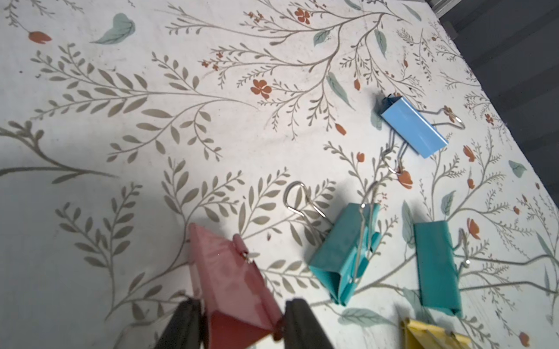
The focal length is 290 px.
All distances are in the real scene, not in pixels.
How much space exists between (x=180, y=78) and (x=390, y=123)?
0.544 feet

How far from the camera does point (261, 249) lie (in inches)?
6.03

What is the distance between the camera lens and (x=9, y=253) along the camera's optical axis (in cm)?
9.6

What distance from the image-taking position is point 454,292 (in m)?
0.195

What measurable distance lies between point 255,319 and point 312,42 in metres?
0.200

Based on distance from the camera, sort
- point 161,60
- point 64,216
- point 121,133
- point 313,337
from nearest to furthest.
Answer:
1. point 313,337
2. point 64,216
3. point 121,133
4. point 161,60

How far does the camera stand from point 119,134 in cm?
13.0

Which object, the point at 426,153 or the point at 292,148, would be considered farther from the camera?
the point at 426,153

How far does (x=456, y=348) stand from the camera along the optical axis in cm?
18.6

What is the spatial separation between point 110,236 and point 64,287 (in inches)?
0.88

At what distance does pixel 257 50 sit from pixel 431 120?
178 mm

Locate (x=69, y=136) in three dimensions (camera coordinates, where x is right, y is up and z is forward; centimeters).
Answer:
(-9.4, 1.6, 11.7)

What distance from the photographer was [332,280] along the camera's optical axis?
0.540 ft

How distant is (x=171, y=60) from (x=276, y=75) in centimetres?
7.3

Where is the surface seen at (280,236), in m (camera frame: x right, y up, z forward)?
(-0.001, -0.031, 0.161)

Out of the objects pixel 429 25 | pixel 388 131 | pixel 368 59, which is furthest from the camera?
pixel 429 25

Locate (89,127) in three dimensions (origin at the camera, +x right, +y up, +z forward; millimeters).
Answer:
(-88, 21, 123)

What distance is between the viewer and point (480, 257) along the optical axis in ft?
0.822

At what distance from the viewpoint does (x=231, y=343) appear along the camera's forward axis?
3.62 inches

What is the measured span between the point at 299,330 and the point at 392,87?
0.776 feet

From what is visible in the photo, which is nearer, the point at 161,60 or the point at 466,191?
the point at 161,60

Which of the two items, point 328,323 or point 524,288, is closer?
point 328,323

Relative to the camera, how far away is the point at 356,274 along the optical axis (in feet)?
0.552
